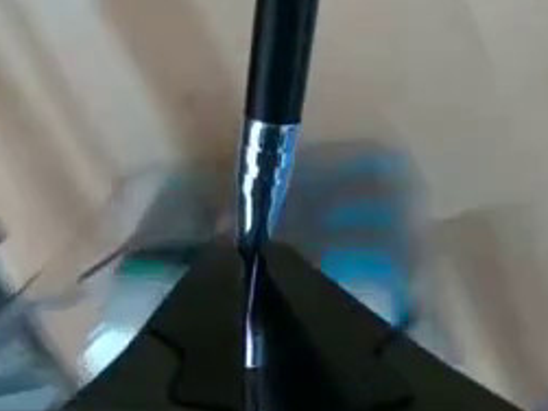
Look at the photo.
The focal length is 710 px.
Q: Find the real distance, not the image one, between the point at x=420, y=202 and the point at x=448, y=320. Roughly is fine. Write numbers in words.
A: Sixty-eight millimetres.
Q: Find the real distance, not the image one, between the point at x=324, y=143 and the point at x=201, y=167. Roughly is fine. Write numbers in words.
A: Fifty-eight millimetres.
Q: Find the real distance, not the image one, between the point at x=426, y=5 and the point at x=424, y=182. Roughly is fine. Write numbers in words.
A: Seventy-eight millimetres.
